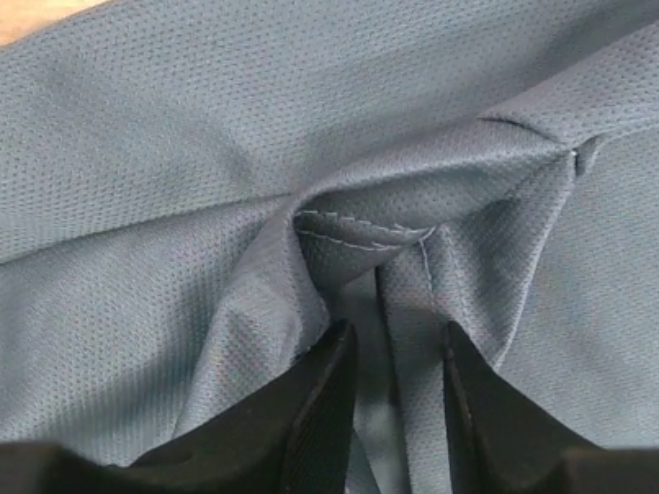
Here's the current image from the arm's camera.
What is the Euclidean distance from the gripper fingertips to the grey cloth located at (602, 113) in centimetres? 6.9 cm
